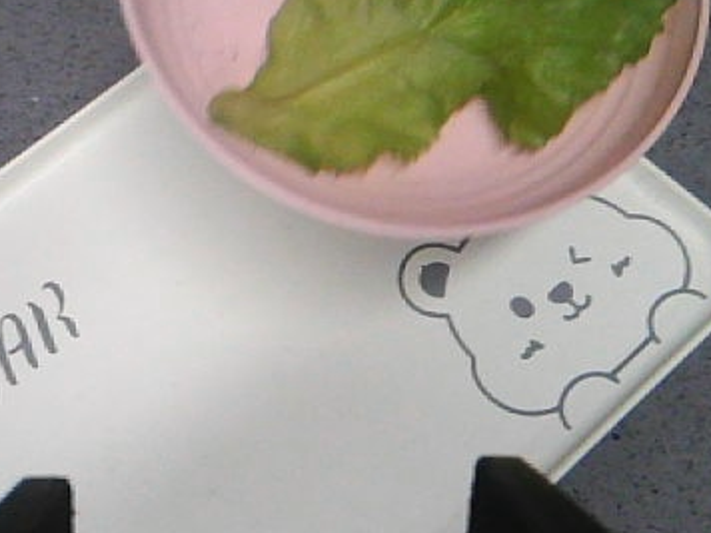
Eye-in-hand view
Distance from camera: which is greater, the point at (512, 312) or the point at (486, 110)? the point at (512, 312)
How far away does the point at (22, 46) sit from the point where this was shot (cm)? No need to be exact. 48 centimetres
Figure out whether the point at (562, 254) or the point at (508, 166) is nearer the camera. the point at (508, 166)
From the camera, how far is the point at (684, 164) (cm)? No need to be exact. 46 centimetres
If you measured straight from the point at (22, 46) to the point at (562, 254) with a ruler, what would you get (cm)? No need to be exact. 27 centimetres
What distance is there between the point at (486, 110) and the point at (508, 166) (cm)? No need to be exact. 2 centimetres
